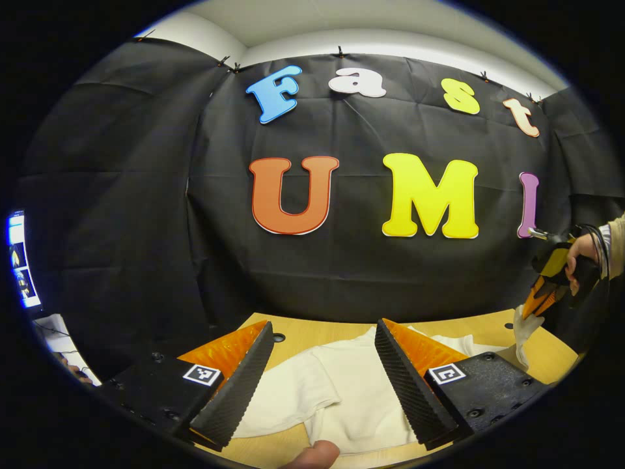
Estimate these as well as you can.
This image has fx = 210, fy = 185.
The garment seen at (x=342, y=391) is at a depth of 30.7 centimetres.
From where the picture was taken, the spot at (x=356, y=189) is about 60.4 centimetres away.
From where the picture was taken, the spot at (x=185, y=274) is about 69.2 centimetres away.
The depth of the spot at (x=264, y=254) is 66.9 centimetres.
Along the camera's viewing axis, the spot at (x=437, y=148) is 54.2 centimetres out.
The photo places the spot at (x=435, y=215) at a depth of 54.7 centimetres.
